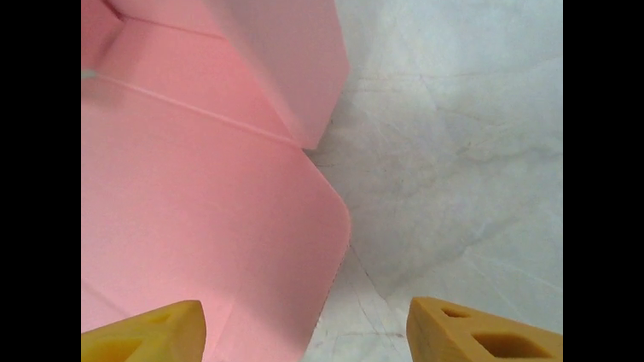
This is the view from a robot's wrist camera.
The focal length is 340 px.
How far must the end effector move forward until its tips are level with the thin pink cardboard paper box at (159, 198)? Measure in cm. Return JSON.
{"answer_cm": 8.3}

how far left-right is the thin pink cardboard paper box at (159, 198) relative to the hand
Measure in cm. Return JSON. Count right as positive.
{"right_cm": -7.4}

